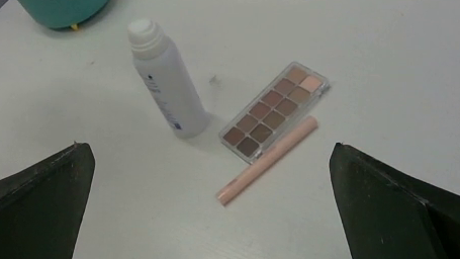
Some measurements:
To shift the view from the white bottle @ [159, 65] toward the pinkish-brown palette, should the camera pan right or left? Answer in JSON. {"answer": "right"}
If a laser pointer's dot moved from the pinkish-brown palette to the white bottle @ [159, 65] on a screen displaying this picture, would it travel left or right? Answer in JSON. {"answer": "left"}
